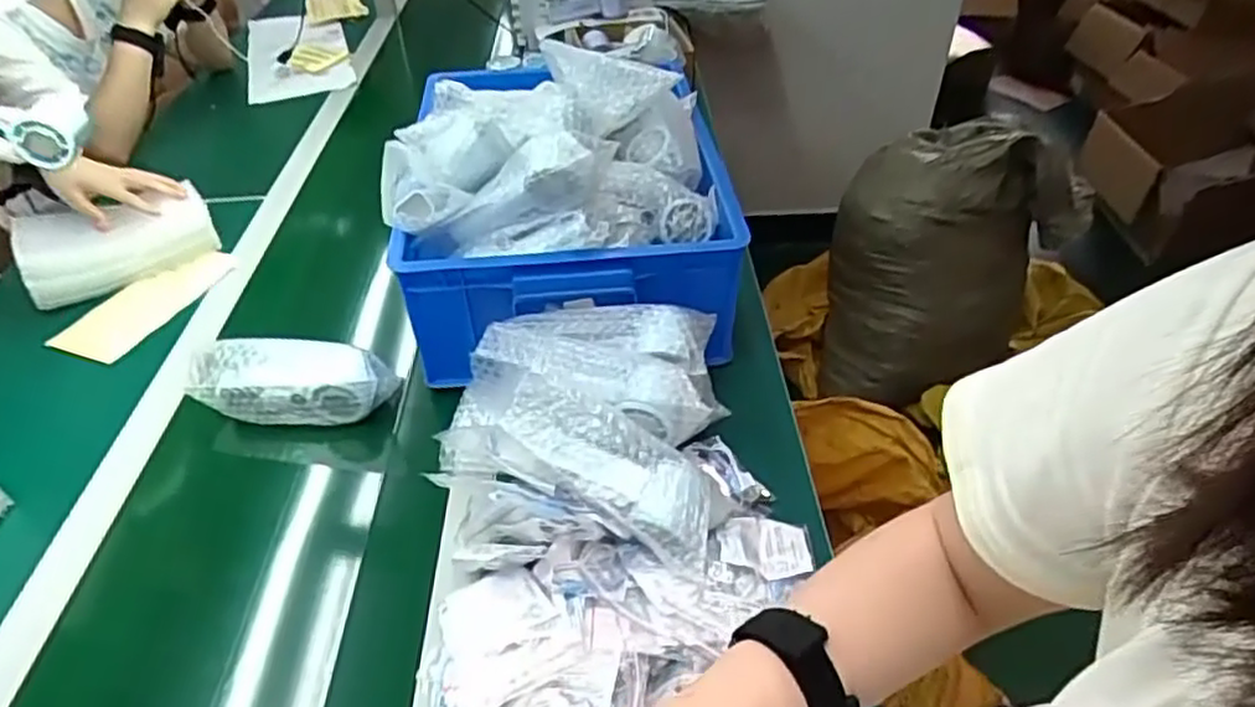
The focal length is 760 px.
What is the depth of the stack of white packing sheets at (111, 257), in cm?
98.4
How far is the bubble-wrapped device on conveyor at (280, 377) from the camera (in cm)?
77.8
